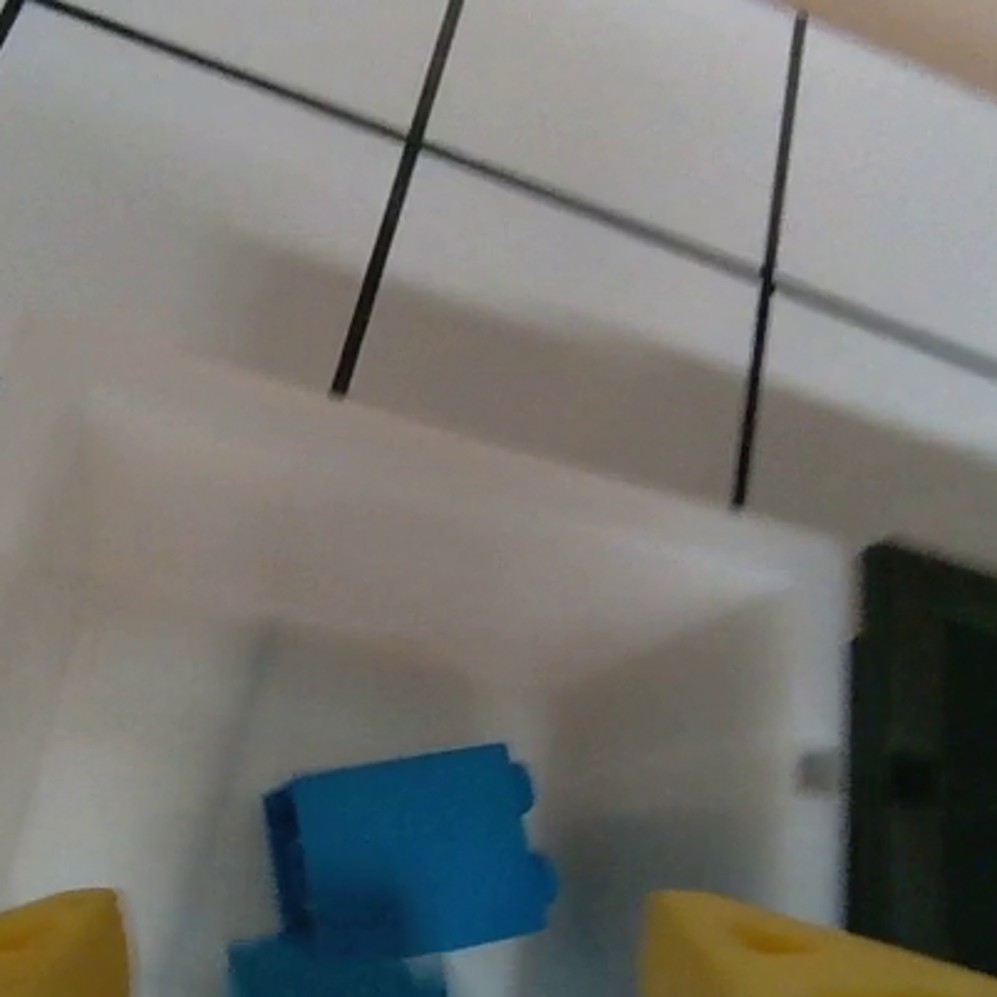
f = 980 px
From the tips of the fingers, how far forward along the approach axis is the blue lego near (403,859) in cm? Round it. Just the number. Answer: 5
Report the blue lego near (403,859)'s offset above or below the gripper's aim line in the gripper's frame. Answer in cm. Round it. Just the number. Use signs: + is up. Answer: -4
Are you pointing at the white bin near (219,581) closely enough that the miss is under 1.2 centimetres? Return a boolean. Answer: false
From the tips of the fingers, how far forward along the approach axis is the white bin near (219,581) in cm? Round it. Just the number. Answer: 9
